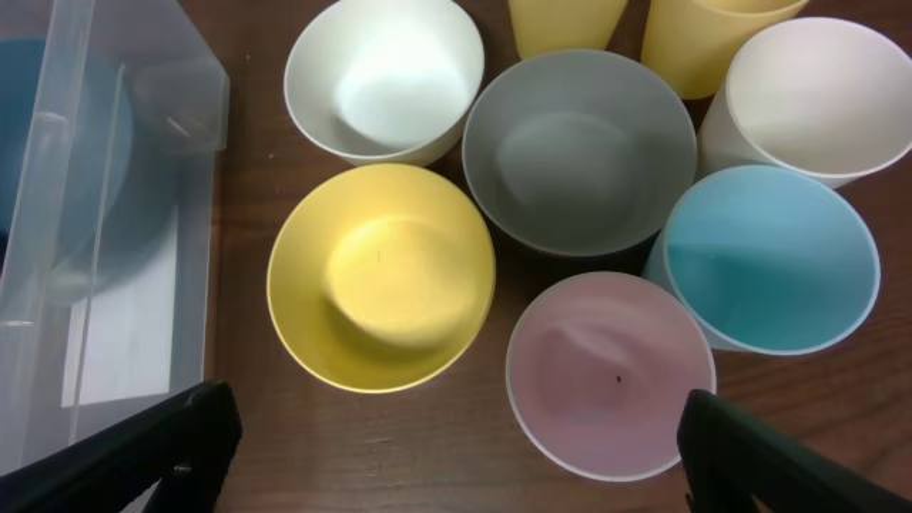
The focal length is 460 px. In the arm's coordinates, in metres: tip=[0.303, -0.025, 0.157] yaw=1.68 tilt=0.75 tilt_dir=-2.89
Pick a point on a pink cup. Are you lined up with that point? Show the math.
Pink cup: pixel (609, 356)
Where the gripper would land if it went straight down: (493, 410)
Gap right in the picture ≈ 0.062 m
Gap up in the picture ≈ 0.028 m
Picture right, in the arm's axes = (cos(yaw), sin(yaw)) = (cos(1.68), sin(1.68)) = (-0.109, 0.994)
Picture up, in the arm's axes = (-sin(yaw), cos(yaw)) = (-0.994, -0.109)
Move = gap right · picture right + gap up · picture up = 0.062 · (-0.109, 0.994) + 0.028 · (-0.994, -0.109) = (-0.035, 0.059) m
Goal = tip + move = (0.303, -0.025) + (-0.035, 0.059) = (0.268, 0.034) m
Length of the move = √((-0.035)² + 0.059²) = 0.069 m
Lined up (within 0.02 m)? 0.069 ≥ 0.02, so no
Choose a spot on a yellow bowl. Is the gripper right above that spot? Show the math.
Yellow bowl: pixel (381, 277)
Where the gripper would land if it went straight down: (493, 410)
Gap right in the picture ≈ -0.065 m
Gap up in the picture ≈ 0.076 m
Picture right, in the arm's axes = (cos(yaw), sin(yaw)) = (cos(1.68), sin(1.68)) = (-0.109, 0.994)
Picture up, in the arm's axes = (-sin(yaw), cos(yaw)) = (-0.994, -0.109)
Move = gap right · picture right + gap up · picture up = -0.065 · (-0.109, 0.994) + 0.076 · (-0.994, -0.109) = (-0.068, -0.073) m
Goal = tip + move = (0.303, -0.025) + (-0.068, -0.073) = (0.235, -0.098) m
Length of the move = √((-0.068)² + (-0.073)²) = 0.100 m
Lined up (within 0.02 m)? 0.100 ≥ 0.02, so no
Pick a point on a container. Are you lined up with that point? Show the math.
Container: pixel (118, 141)
Where the gripper would land if it went straight down: (493, 410)
Gap right in the picture ≈ -0.167 m
Gap up in the picture ≈ 0.119 m
Picture right, in the arm's axes = (cos(yaw), sin(yaw)) = (cos(1.68), sin(1.68)) = (-0.109, 0.994)
Picture up, in the arm's axes = (-sin(yaw), cos(yaw)) = (-0.994, -0.109)
Move = gap right · picture right + gap up · picture up = -0.167 · (-0.109, 0.994) + 0.119 · (-0.994, -0.109) = (-0.100, -0.179) m
Goal = tip + move = (0.303, -0.025) + (-0.100, -0.179) = (0.203, -0.204) m
Length of the move = √((-0.100)² + (-0.179)²) = 0.205 m
Lined up (within 0.02 m)? 0.205 ≥ 0.02, so no
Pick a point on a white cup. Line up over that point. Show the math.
White cup: pixel (385, 69)
Where the gripper would land if it went straight down: (493, 410)
Gap right in the picture ≈ -0.068 m
Gap up in the picture ≈ 0.222 m
Picture right, in the arm's axes = (cos(yaw), sin(yaw)) = (cos(1.68), sin(1.68)) = (-0.109, 0.994)
Picture up, in the arm's axes = (-sin(yaw), cos(yaw)) = (-0.994, -0.109)
Move = gap right · picture right + gap up · picture up = -0.068 · (-0.109, 0.994) + 0.222 · (-0.994, -0.109) = (-0.213, -0.092) m
Goal = tip + move = (0.303, -0.025) + (-0.213, -0.092) = (0.090, -0.117) m
Length of the move = √((-0.213)² + (-0.092)²) = 0.232 m
Lined up before moving (within 0.02 m)? 0.232 ≥ 0.02, so no
